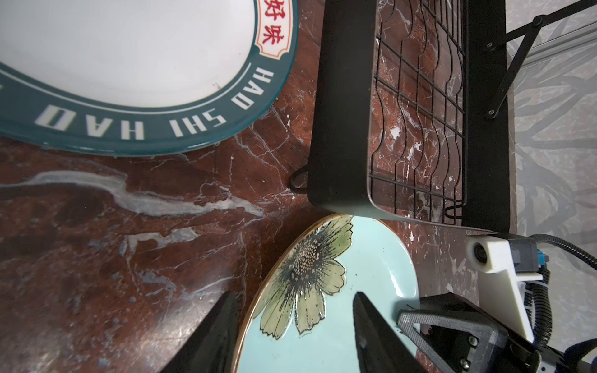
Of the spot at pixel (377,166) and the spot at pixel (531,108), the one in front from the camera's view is the spot at pixel (377,166).
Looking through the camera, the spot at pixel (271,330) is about 13.9 cm away.
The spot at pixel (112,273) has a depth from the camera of 10.6 cm.
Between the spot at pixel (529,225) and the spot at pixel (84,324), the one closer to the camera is the spot at pixel (84,324).
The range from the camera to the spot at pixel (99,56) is 10.2 cm.
